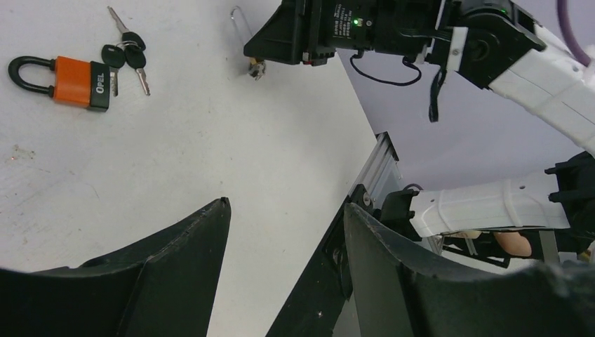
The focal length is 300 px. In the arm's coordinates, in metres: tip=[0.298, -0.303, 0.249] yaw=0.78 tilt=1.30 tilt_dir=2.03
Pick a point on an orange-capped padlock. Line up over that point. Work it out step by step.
Orange-capped padlock: at (81, 88)
Going straight down, the gripper lands at: (113, 229)
Error right in the picture ≈ -0.055 m
Error up in the picture ≈ 0.123 m
Picture right, in the arm's axes = (cos(yaw), sin(yaw)) = (cos(0.78), sin(0.78)) = (0.711, 0.703)
Picture up, in the arm's axes = (-sin(yaw), cos(yaw)) = (-0.703, 0.711)
Move = error right × picture right + error up × picture up = -0.055 × (0.711, 0.703) + 0.123 × (-0.703, 0.711) = (-0.126, 0.049) m
Target = tip + move = (0.298, -0.303) + (-0.126, 0.049) = (0.172, -0.254) m
Distance to move = √((-0.126)² + 0.049²) = 0.135 m
Lined up to begin with (within 0.02 m)? 0.135 ≥ 0.02, so no
